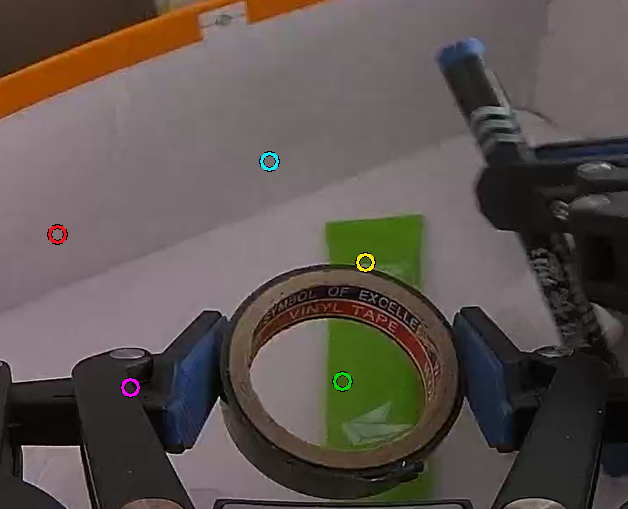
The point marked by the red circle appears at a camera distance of 0.231 m.
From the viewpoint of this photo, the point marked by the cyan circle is 0.250 m away.
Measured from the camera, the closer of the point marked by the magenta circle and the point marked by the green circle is the point marked by the magenta circle.
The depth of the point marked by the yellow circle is 0.246 m.
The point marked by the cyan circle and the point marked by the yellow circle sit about 0.053 m from each other.
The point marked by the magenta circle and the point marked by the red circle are 0.155 m apart.
